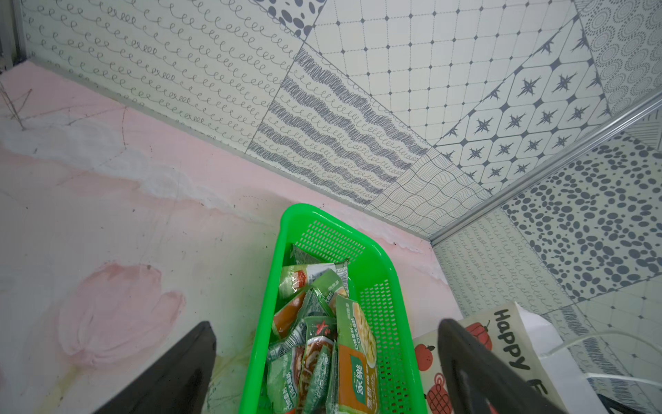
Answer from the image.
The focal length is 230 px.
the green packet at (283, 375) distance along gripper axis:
9.4 centimetres
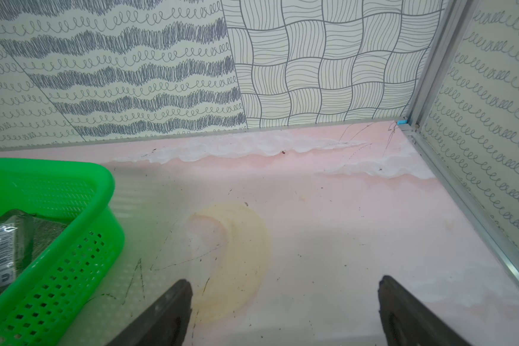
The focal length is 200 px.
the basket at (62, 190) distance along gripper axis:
16.5 centimetres
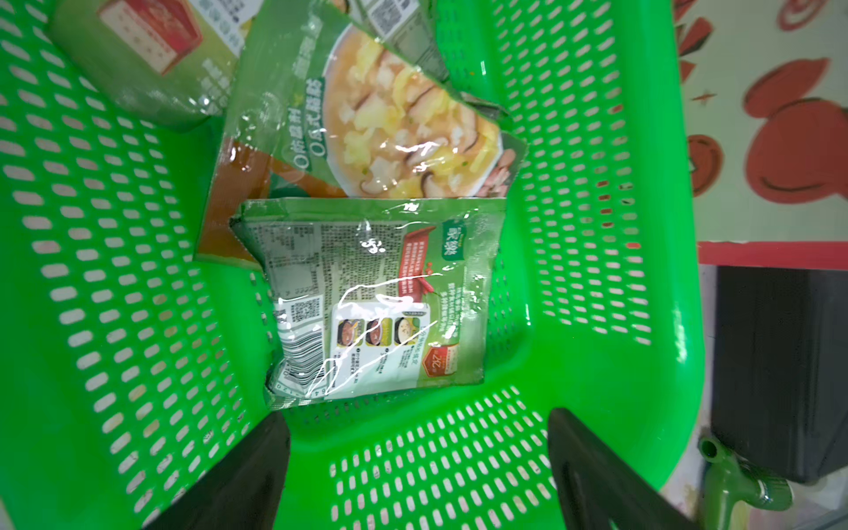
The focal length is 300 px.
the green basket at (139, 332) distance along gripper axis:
2.9 centimetres
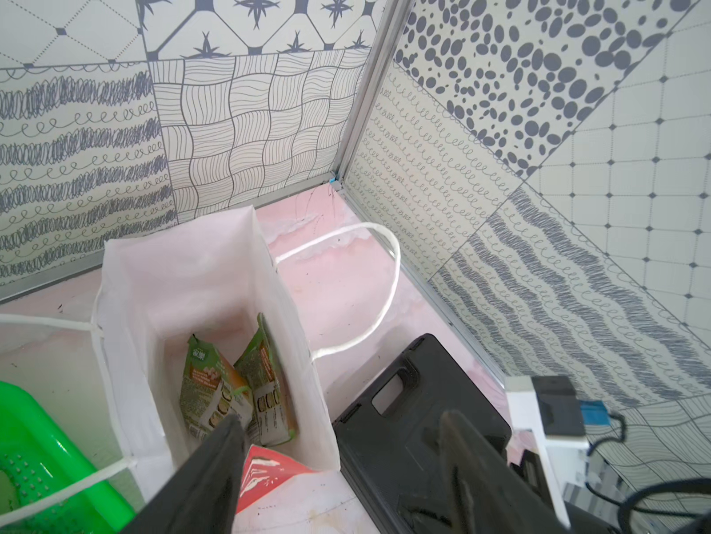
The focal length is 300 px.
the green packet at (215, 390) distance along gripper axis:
21.2 centimetres
